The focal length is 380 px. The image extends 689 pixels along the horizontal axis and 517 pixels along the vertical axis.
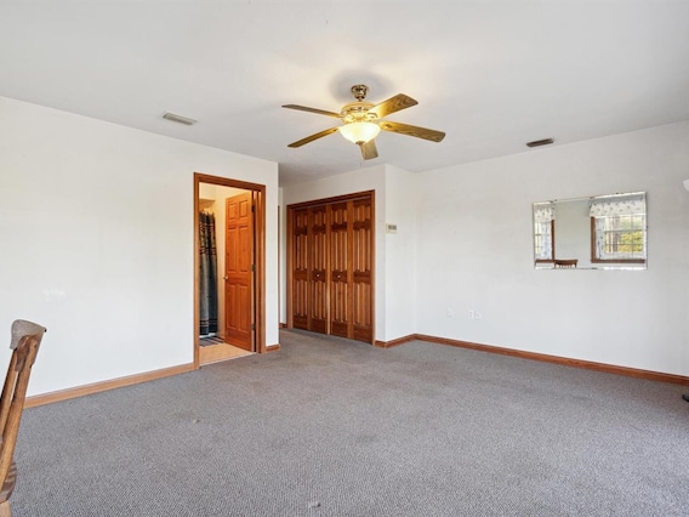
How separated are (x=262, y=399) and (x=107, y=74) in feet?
8.74

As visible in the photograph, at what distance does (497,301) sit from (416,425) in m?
2.52

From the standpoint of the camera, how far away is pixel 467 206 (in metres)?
4.89

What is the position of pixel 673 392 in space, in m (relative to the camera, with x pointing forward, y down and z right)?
(3.18, 1.18, 2.89)

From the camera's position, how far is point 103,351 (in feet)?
11.5

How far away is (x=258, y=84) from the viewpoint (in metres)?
2.72

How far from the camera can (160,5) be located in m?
1.92

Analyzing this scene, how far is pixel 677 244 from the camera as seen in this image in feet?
11.2

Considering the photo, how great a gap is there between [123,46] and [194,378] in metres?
2.88

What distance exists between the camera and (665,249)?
347cm

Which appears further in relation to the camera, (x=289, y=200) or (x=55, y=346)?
(x=289, y=200)

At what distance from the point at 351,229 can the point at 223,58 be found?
327cm

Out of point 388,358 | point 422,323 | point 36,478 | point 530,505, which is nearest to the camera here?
point 530,505

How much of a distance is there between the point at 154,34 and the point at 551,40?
89.4 inches

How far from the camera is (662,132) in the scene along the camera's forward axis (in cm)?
346

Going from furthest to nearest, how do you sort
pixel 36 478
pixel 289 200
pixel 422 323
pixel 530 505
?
pixel 289 200
pixel 422 323
pixel 36 478
pixel 530 505

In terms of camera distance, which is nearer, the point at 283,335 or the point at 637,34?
the point at 637,34

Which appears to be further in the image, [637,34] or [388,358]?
[388,358]

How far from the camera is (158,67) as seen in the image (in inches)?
99.2

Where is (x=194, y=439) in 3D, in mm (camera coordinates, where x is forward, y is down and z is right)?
(2490, 1185, -975)

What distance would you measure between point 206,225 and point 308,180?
1703 mm

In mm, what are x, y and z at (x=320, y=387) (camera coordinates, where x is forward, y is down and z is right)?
(3448, 1185, -213)

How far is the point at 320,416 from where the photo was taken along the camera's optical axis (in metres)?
2.81
